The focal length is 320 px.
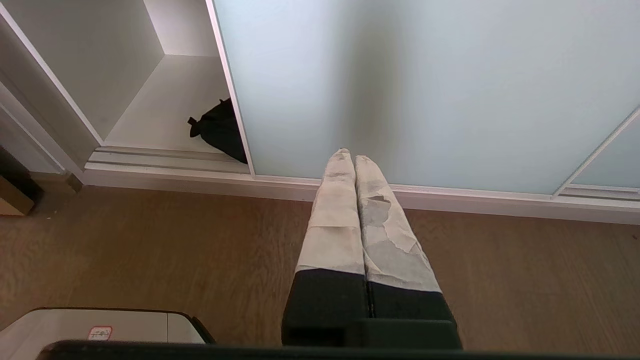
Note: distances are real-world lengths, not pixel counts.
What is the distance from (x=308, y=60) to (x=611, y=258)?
38.48 inches

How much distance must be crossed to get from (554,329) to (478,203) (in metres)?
0.343

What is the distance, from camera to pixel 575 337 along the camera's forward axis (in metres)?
0.748

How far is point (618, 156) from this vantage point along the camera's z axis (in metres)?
0.757

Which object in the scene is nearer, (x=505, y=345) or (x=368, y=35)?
(x=368, y=35)

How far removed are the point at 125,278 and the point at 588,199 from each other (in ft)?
4.040

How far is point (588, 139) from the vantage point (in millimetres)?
705

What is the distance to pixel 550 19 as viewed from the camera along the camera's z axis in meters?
0.517

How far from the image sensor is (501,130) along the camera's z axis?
700 millimetres

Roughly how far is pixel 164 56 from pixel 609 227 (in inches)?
62.66

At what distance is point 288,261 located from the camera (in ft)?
2.678

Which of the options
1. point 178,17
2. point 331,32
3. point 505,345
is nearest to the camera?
point 331,32

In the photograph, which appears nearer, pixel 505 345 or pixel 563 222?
pixel 505 345

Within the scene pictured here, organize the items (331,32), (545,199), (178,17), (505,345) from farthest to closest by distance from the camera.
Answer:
(178,17) → (545,199) → (505,345) → (331,32)

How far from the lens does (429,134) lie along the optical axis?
0.726m

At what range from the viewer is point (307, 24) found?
554 mm

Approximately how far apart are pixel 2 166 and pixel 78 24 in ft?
1.398

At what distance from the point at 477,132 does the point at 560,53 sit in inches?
8.06

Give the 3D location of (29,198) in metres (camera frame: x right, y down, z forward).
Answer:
(-0.805, 0.046, 0.878)

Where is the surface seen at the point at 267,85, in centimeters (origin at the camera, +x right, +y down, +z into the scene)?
(-11.1, -19.6, 65.5)

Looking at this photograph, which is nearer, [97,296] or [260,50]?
[260,50]

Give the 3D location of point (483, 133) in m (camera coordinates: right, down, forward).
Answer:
(0.359, -0.106, 0.711)

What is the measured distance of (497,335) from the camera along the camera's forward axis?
74.7 cm
